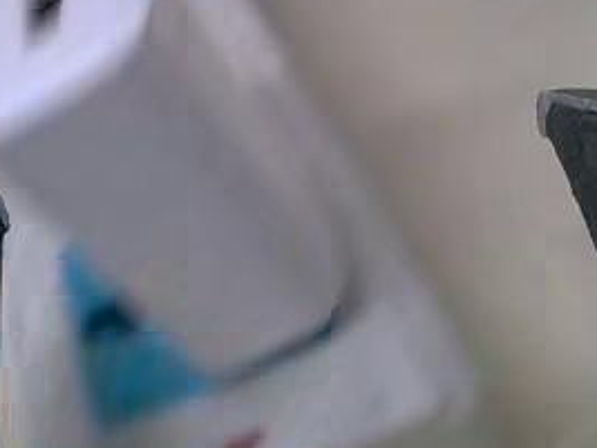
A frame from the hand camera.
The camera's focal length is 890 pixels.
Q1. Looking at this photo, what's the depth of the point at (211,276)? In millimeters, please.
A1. The point at (211,276) sits 103 mm from the camera.

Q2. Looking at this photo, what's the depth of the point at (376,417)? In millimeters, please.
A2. Along the camera's viewing axis, the point at (376,417) is 108 mm out.

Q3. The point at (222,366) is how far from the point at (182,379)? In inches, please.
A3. The distance from the point at (182,379) to the point at (222,366) is 0.2 in.

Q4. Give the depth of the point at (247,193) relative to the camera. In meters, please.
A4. The point at (247,193) has a depth from the camera of 0.097 m.

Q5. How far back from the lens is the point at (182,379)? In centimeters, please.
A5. The distance between the lens and the point at (182,379) is 11.5 cm.

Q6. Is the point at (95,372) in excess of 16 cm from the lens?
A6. no

